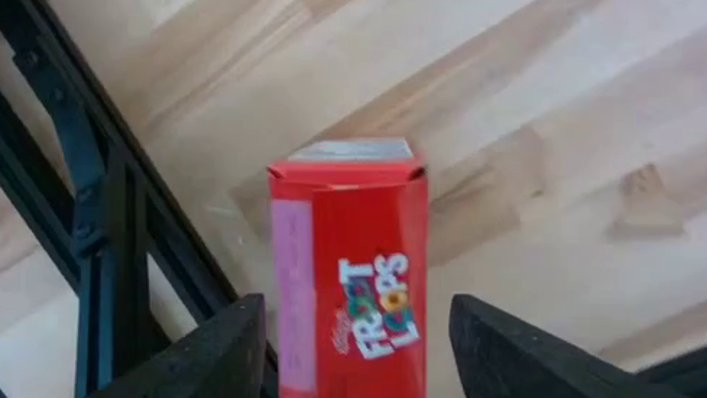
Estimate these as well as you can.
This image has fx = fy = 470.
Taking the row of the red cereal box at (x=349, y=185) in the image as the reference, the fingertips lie below it.
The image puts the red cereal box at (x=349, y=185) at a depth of 11.7 cm.
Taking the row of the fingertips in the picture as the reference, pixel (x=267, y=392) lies below it.
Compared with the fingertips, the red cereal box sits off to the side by 0.2 cm left.
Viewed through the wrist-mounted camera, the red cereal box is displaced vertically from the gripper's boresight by 2.6 cm up.
